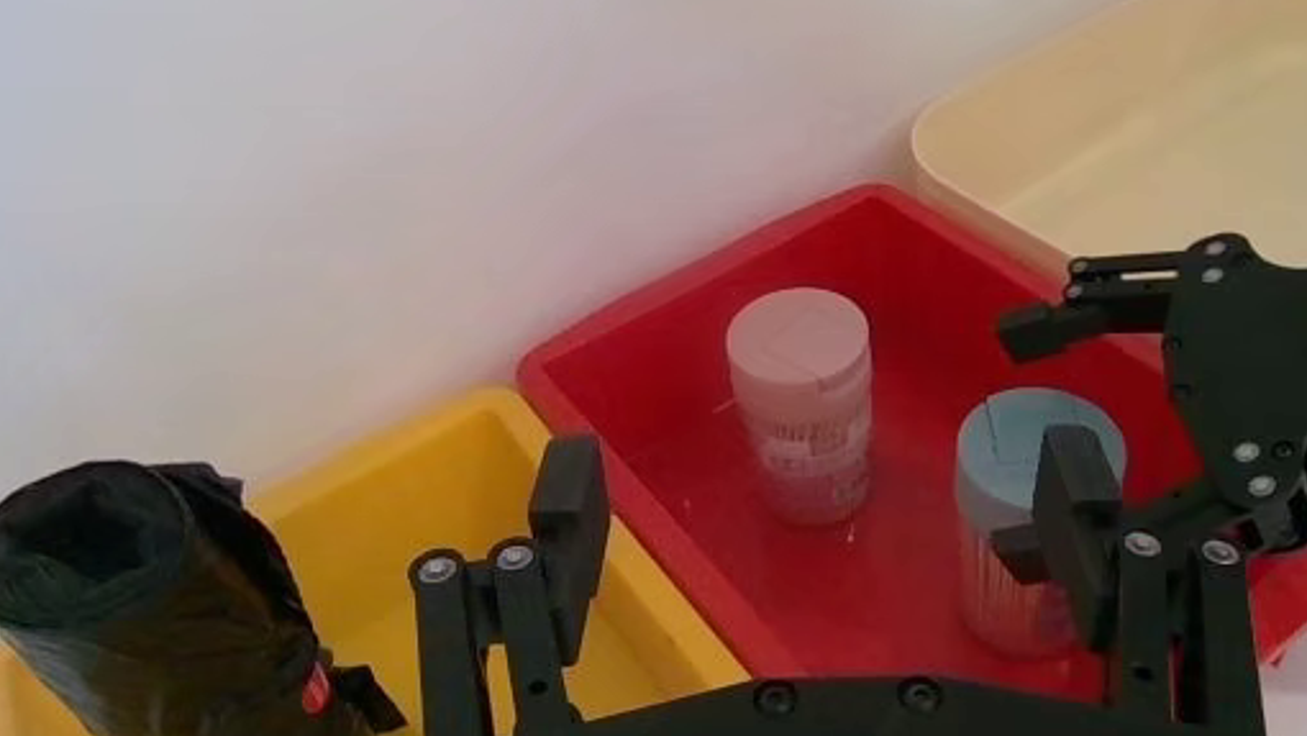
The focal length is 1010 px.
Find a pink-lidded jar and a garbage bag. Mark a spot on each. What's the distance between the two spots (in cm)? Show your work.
Pink-lidded jar: pixel (798, 347), depth ≈ 34.0 cm
Garbage bag: pixel (131, 580), depth ≈ 19.3 cm
Gap across the image ≈ 13.9 cm
Depth gap = 34.0 - 19.3 = 14.7 cm
Total distance = sqrt(gap across the image^2 + depth gap^2) = sqrt(13.9^2 + 14.7^2) = 20.2 cm
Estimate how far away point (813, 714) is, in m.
0.118
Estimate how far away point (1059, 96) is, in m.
0.516
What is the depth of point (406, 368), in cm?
35.5
